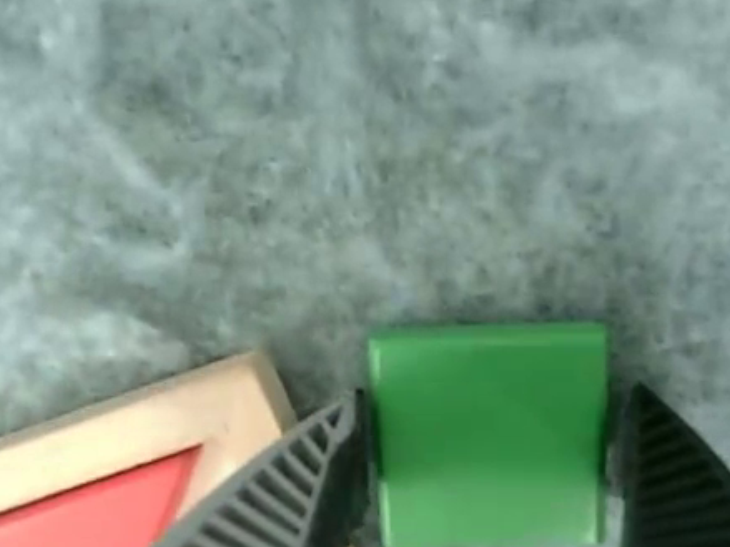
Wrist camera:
1. gripper aperture needed for the green square? Reply in plain English.
That'd be about 3.5 cm.
